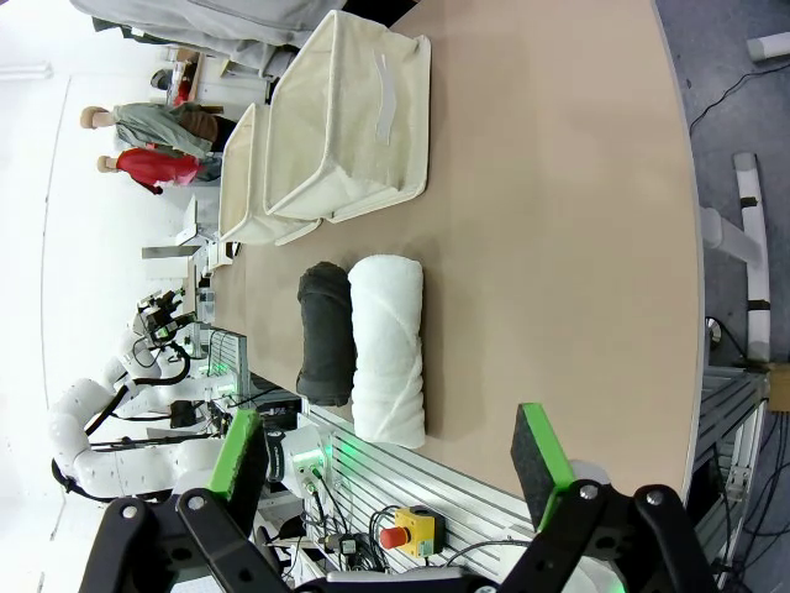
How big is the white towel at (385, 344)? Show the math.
Real span ≈ 20.5 cm
Edges: (385, 256), (387, 442)
Span in pixels = √((387 - 385)² + (442 - 256)²) = 186 px
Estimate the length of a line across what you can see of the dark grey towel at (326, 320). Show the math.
Real span ≈ 20.9 cm
Edges: (325, 404), (327, 262)
Span in pixels = √((327 - 325)² + (404 - 262)²) = 142 px
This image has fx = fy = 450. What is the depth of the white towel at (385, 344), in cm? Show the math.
Depth = focal length · real span / span in pixels = 450 · 20.5 / 186 = 49.6 cm
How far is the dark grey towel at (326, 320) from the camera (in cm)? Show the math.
Depth = focal length · real span / span in pixels = 450 · 20.9 / 142 = 66.2 cm
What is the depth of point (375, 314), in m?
0.480
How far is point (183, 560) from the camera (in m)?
0.094
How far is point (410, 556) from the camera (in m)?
0.783
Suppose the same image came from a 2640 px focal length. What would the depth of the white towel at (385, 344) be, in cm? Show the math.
Depth = focal length · real span / span in pixels = 2640 · 20.5 / 186 = 291.0 cm
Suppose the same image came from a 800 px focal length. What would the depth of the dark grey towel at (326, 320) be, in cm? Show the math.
Depth = focal length · real span / span in pixels = 800 · 20.9 / 142 = 117.7 cm
